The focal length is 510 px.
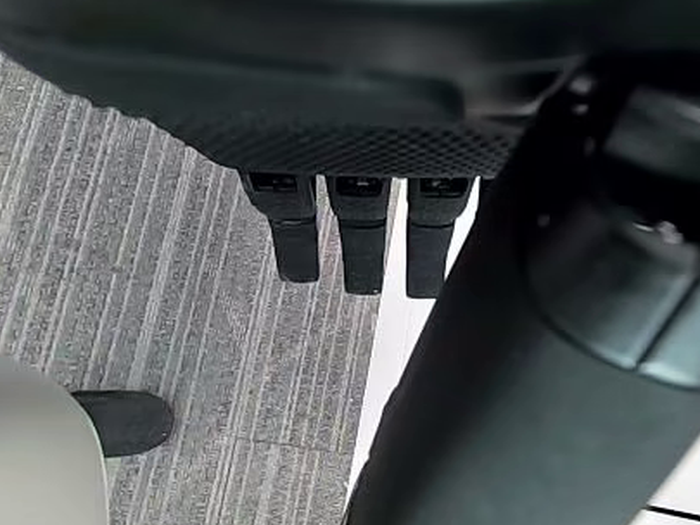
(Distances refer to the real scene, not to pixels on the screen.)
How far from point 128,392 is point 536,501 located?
58.6cm

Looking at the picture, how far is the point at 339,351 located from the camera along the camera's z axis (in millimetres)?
693

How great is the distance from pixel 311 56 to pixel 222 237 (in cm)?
63.8

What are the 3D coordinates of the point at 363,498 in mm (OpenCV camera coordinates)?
(2, 34, 70)

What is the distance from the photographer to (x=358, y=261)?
0.170m

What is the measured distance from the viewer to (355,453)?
667 millimetres

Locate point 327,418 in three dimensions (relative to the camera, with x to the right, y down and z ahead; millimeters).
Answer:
(-29, 206, 665)

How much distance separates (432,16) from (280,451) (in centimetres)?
64.7

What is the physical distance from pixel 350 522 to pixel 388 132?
0.059 m

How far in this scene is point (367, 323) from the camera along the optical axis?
28.28 inches

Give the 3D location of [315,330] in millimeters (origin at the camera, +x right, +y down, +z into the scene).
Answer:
(-45, 92, 688)

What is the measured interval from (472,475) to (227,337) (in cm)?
61.1

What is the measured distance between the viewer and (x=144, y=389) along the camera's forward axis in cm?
59.3

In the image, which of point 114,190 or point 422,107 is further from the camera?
point 114,190

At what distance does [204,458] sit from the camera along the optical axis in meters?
0.598

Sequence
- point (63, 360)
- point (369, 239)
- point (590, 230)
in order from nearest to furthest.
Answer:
point (590, 230), point (369, 239), point (63, 360)

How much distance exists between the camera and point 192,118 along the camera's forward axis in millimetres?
69

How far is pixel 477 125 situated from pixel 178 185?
0.646 m

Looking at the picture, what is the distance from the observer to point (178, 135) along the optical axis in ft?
0.263

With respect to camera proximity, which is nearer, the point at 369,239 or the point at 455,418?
the point at 455,418

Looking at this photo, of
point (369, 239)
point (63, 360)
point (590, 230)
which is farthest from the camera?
point (63, 360)

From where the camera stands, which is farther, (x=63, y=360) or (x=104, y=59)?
(x=63, y=360)

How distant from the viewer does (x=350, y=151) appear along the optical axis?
83 mm
